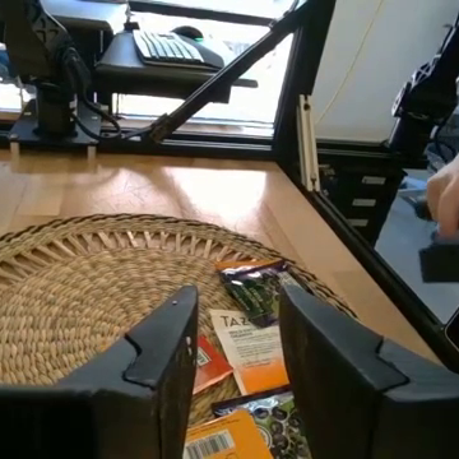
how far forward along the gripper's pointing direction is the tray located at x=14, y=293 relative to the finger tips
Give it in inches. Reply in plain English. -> Something like 8.0 in.
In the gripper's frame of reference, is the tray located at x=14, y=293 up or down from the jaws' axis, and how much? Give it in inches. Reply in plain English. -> Shift 4.2 in down.
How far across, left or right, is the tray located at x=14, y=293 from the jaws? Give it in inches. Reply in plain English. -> Something like 6.3 in left.
